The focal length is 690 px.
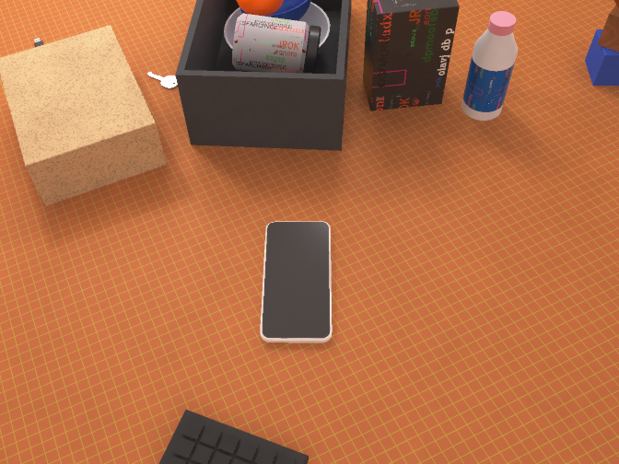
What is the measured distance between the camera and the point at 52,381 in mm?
715

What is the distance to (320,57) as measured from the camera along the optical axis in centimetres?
101.0

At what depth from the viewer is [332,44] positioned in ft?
3.368

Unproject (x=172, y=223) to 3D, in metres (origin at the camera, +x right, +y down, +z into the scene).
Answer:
(-0.167, -0.011, 0.837)

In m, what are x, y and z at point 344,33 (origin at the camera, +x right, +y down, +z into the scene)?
(0.042, -0.245, 0.857)

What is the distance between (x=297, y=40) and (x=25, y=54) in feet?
1.224

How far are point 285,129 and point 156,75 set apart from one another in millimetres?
243

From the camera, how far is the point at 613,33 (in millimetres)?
909

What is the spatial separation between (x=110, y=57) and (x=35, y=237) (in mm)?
261

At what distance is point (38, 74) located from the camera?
35.13 inches

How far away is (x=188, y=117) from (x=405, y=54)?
28.4cm

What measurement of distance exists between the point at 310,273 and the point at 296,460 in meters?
0.213

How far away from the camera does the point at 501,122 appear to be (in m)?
0.927

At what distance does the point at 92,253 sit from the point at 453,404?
0.442 meters

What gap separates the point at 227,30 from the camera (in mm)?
970

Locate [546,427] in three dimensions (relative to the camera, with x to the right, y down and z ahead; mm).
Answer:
(228, 189, 681)

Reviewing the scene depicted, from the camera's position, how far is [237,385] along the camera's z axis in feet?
2.331

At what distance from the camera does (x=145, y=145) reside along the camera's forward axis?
854mm
